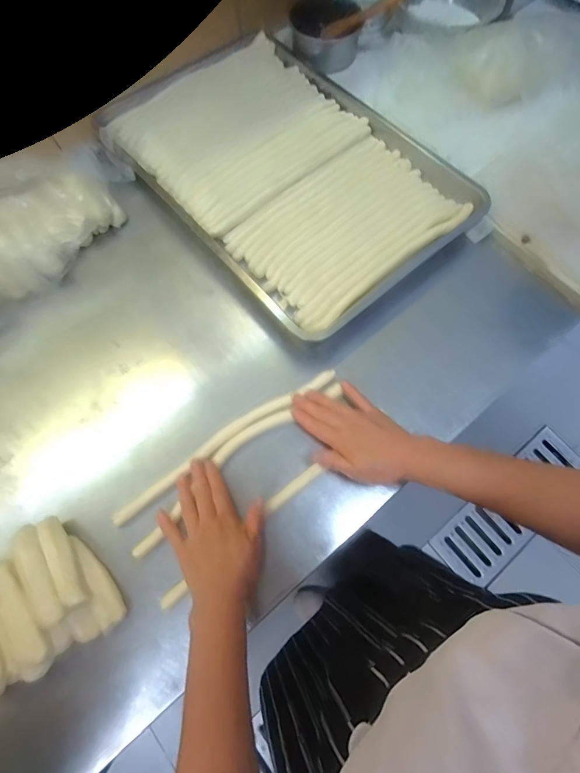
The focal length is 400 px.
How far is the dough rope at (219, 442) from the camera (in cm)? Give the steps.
Endpoints: (112, 518), (328, 369)
Real size ≈ 33.8 cm
Size in pixels = √((328 - 112)² + (518 - 369)²) = 262 px
Depth = focal length × real size / size in pixels = 400 × 33.8 / 262 = 51.6 cm
